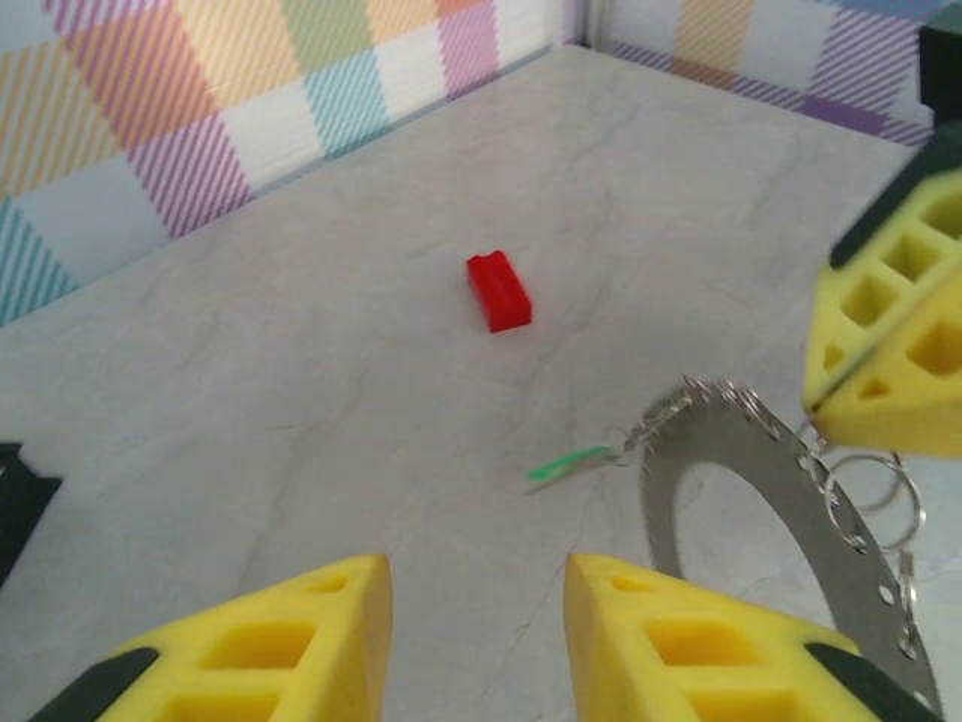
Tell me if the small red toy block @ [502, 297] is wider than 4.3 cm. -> no
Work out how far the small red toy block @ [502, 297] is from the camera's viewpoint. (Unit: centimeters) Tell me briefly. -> Along the camera's viewing axis, the small red toy block @ [502, 297] is 41.9 cm out.
